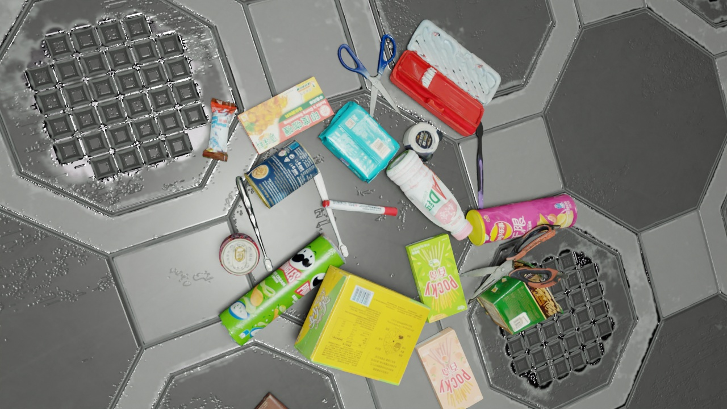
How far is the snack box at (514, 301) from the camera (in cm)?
100.7
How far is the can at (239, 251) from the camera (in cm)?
88.7
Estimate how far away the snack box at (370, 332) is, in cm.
92.3
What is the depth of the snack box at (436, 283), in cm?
101.3
